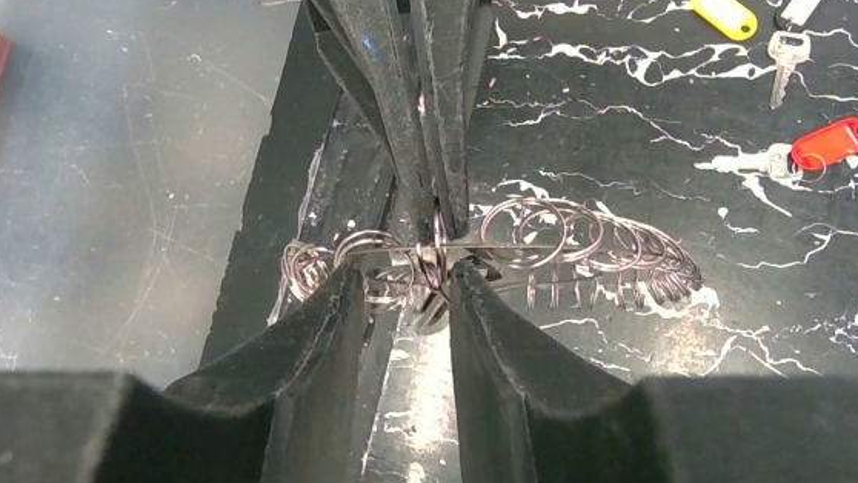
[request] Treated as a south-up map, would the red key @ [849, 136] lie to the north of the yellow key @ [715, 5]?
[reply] Yes.
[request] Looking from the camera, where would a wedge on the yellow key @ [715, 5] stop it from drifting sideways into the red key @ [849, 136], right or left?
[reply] Right.
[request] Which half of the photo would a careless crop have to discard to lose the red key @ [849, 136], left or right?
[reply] Right.
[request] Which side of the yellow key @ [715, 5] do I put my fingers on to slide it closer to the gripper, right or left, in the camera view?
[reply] Right.
